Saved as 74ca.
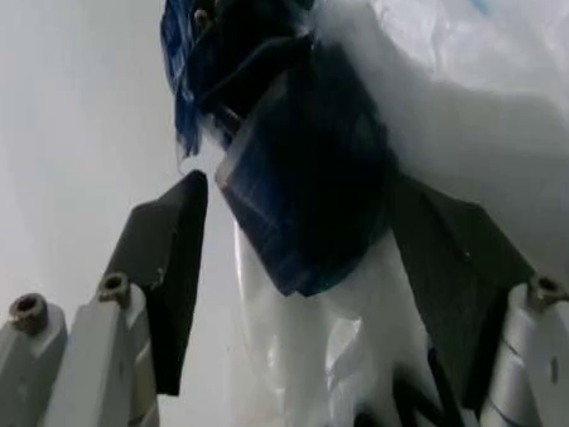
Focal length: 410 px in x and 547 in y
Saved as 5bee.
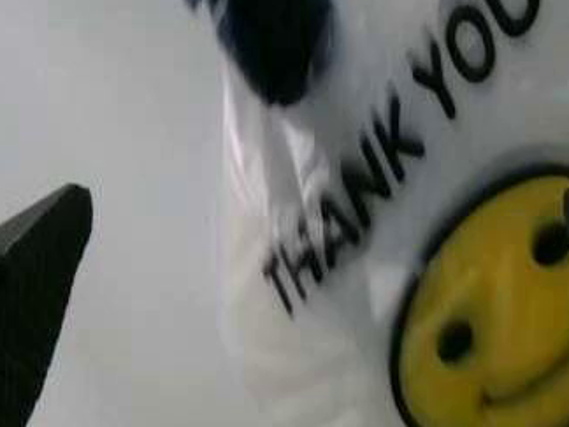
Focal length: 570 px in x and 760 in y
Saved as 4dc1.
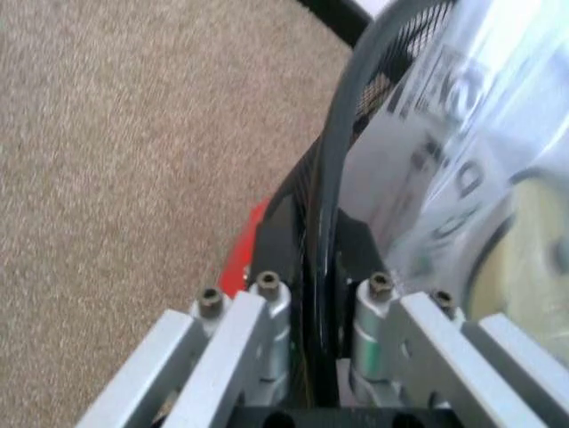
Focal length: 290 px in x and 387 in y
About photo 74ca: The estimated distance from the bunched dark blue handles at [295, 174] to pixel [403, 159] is 0.032 meters.
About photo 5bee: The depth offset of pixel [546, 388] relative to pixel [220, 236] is -0.089 meters.
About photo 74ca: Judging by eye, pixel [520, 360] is 0.081 meters from the camera.
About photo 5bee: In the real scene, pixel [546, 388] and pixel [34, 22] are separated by 0.359 meters, point to point.
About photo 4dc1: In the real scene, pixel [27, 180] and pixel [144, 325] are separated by 0.148 meters, point to point.
